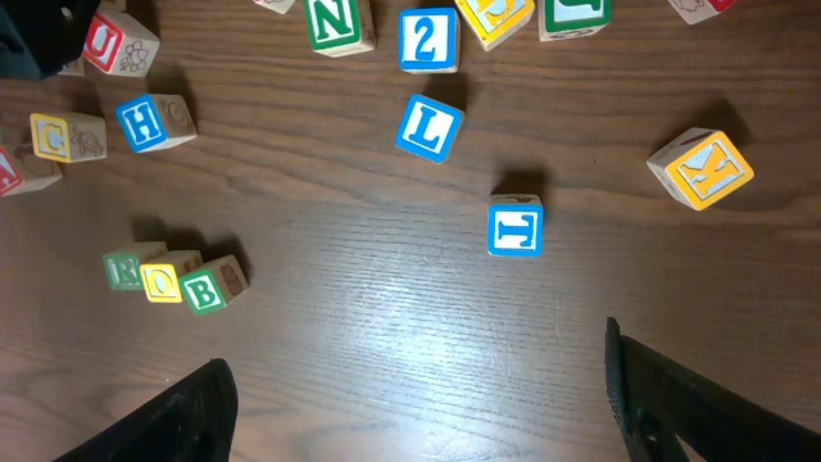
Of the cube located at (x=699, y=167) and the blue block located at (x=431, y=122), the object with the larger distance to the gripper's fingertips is the cube.
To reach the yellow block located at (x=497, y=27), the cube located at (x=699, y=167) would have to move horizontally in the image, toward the left.
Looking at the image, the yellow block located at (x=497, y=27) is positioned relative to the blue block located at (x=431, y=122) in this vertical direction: up.
